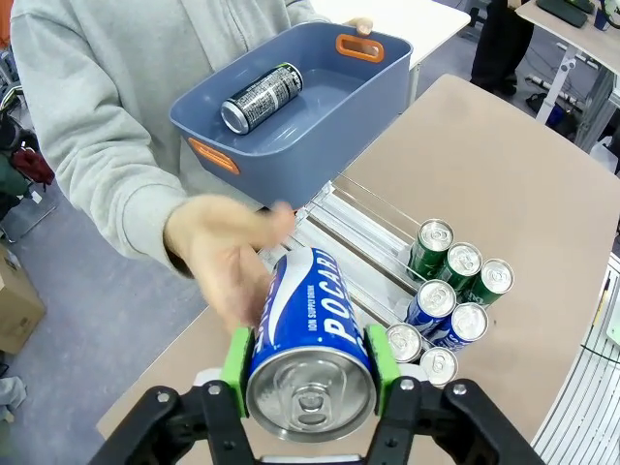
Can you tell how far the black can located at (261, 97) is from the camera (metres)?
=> 0.439 metres, roughly.
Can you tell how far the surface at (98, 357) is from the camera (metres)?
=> 1.400 metres, roughly.
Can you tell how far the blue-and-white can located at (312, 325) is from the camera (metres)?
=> 0.125 metres, roughly.
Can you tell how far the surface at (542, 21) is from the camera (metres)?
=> 1.082 metres, roughly.
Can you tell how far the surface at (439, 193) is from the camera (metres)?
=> 0.669 metres, roughly.
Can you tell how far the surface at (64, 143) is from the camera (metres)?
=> 0.359 metres, roughly.
